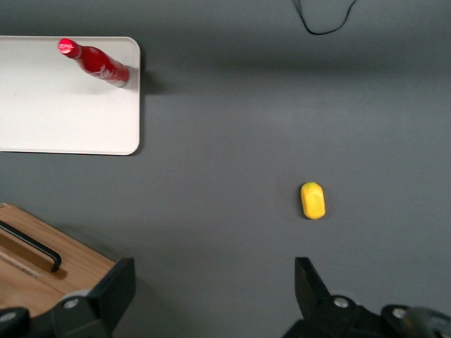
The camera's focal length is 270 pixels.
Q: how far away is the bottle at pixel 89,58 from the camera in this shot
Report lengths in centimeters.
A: Its depth is about 47.1 cm.
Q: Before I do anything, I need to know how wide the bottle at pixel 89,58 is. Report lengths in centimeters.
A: It measures about 4.8 cm.
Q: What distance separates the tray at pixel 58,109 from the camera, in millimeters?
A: Its depth is about 635 mm.
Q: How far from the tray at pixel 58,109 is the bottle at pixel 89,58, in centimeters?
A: 23.3 cm
